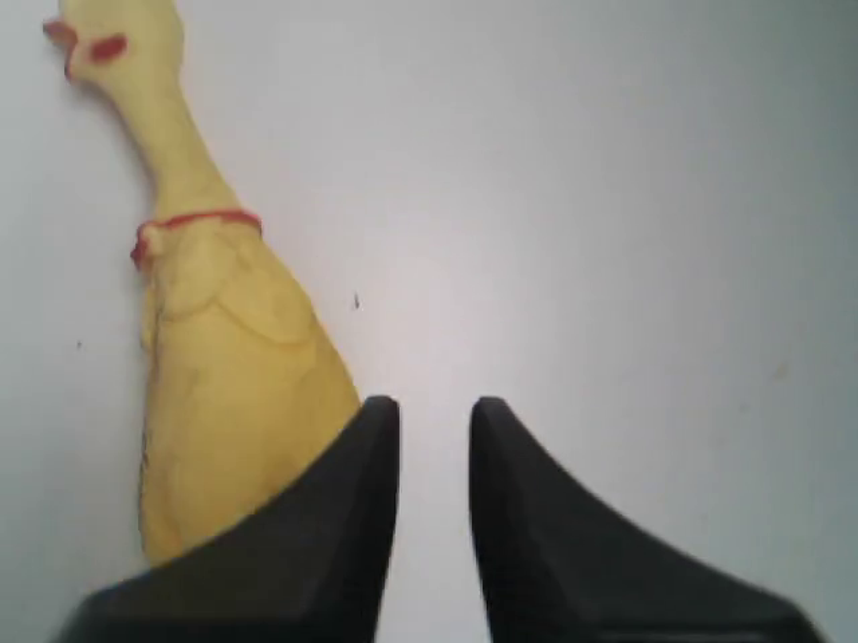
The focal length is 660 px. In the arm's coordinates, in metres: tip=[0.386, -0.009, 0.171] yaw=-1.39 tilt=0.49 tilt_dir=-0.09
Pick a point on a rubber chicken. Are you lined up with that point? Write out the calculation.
Rubber chicken: pixel (251, 394)
Spot straight below the gripper: (364, 412)
Gap right in the picture ≈ -0.044 m
Gap up in the picture ≈ 0.011 m
Picture right, in the arm's axes = (cos(yaw), sin(yaw)) = (cos(-1.39), sin(-1.39)) = (0.180, -0.984)
Picture up, in the arm's axes = (-sin(yaw), cos(yaw)) = (0.984, 0.180)
Move = gap right × picture right + gap up × picture up = -0.044 × (0.180, -0.984) + 0.011 × (0.984, 0.180) = (0.003, 0.045) m
New position = tip + move = (0.386, -0.009) + (0.003, 0.045) = (0.389, 0.036) m
Distance to move = √(0.003² + 0.045²) = 0.045 m
Lined up (within 0.02 m)? 0.045 ≥ 0.02, so no
